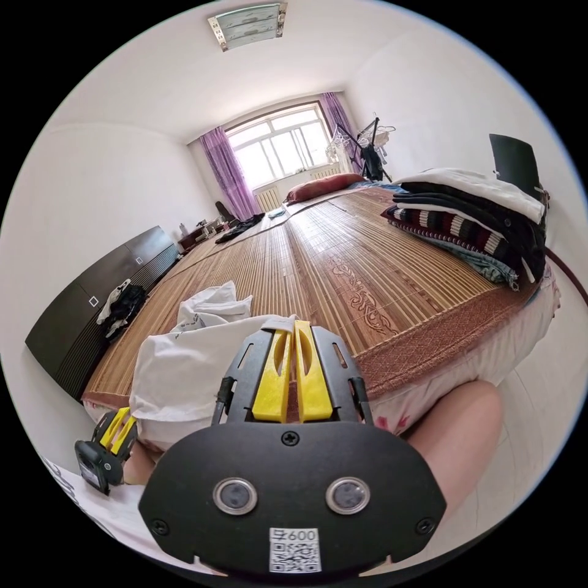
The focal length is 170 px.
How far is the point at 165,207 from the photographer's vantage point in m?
2.19

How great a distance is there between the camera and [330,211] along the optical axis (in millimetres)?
893

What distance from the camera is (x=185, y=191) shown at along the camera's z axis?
280.7 cm

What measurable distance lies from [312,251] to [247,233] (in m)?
0.94

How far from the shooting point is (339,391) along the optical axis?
0.06 meters

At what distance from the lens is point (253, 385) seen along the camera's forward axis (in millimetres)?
68

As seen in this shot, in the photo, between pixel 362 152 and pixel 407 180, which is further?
pixel 362 152

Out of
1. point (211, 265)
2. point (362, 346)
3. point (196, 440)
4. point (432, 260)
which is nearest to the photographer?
point (196, 440)

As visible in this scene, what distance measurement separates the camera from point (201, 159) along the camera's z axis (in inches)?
129.09

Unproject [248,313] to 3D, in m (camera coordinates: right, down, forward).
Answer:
(-0.127, 0.037, 0.475)

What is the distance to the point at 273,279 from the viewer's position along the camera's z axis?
582 mm

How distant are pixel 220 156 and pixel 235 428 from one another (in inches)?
209.10

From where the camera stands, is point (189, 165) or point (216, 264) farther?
point (189, 165)

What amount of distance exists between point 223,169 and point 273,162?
133.5 cm

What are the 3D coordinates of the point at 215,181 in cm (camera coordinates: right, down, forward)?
(-210.6, -317.7, 369.3)

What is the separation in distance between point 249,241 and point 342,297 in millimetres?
920

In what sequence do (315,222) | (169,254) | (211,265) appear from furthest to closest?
(169,254) > (211,265) > (315,222)

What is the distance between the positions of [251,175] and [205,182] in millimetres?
1273

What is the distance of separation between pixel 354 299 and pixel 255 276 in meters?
0.43

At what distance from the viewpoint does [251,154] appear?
3.56 meters

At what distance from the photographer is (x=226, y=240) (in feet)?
4.79

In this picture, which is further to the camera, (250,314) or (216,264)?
(216,264)

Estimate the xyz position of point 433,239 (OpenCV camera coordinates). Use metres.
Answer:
(0.393, -0.173, 0.374)
